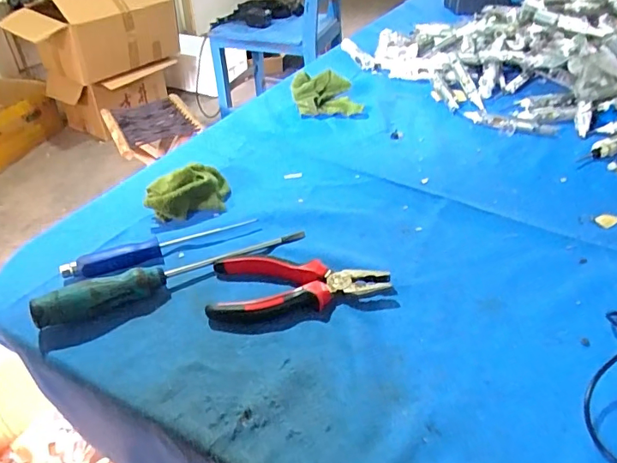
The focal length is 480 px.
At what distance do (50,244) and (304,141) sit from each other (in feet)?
1.14

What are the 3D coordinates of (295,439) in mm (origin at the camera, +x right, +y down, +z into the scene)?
(-9, 142, 331)

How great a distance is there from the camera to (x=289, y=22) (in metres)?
1.95

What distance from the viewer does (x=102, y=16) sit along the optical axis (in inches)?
71.66

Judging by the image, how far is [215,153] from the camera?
64.5cm

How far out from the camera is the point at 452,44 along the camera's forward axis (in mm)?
859

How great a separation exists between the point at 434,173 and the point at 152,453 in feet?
1.40

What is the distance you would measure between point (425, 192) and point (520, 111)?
0.27m

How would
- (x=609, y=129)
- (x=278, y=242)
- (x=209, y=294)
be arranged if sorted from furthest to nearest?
(x=609, y=129)
(x=278, y=242)
(x=209, y=294)

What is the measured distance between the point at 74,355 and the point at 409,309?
280 millimetres

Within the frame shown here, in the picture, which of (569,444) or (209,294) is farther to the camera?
(209,294)

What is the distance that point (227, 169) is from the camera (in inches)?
24.14

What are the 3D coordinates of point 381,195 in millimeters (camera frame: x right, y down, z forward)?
(85, -42, 559)

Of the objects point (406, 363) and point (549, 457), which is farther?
point (406, 363)

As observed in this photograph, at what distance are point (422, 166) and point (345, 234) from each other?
0.17 meters

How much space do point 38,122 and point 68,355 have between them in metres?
1.94

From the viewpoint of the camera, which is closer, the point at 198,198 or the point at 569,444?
the point at 569,444

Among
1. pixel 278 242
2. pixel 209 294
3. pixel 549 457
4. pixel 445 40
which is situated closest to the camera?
pixel 549 457

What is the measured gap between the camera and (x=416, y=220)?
52.1cm

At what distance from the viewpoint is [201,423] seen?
13.43 inches

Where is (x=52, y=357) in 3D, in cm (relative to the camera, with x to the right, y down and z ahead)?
(-20.6, 10.2, 38.9)

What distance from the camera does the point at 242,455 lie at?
0.32 meters

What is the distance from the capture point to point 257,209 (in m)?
0.54
